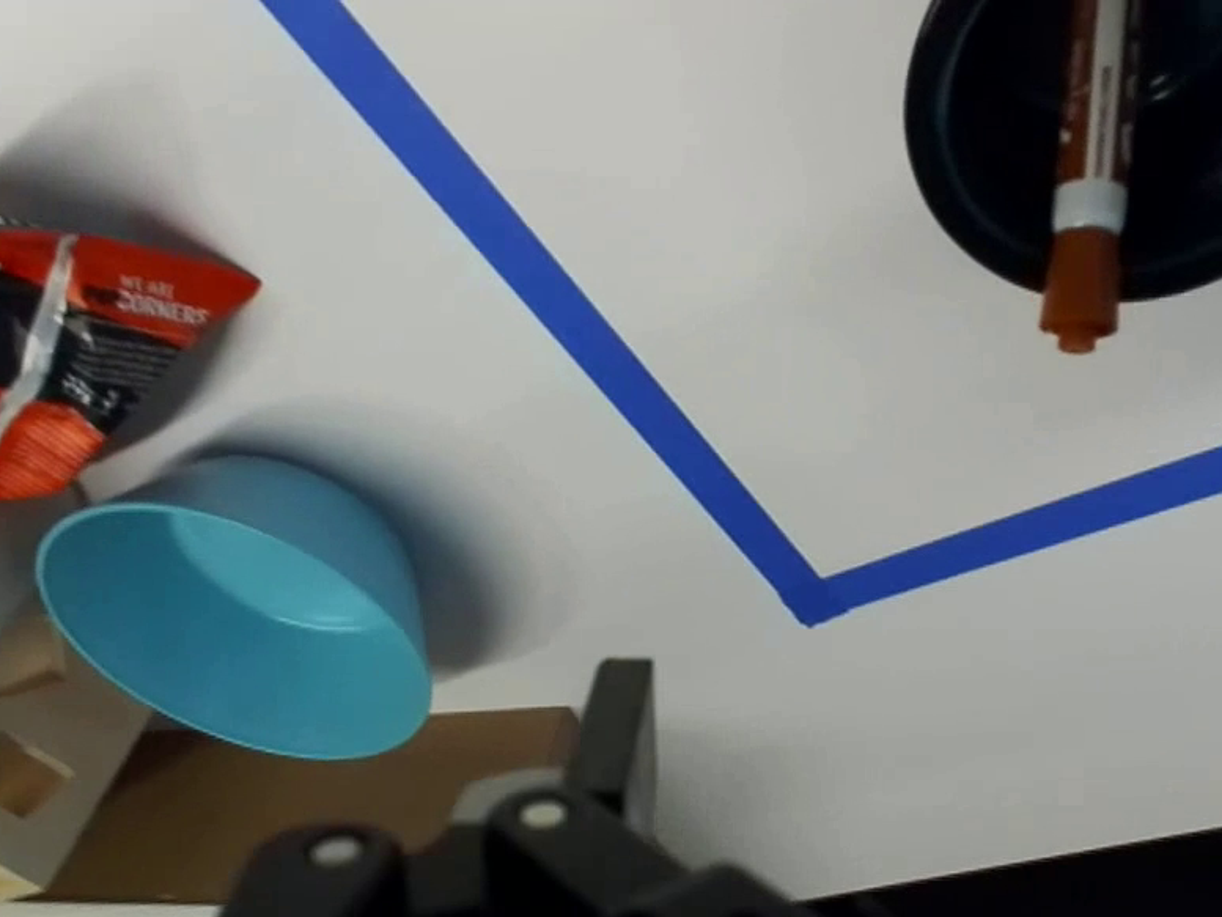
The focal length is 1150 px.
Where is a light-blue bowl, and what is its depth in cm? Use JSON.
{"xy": [224, 584], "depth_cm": 59.2}
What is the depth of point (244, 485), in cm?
48.5
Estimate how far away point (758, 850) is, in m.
0.727
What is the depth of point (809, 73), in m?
0.359
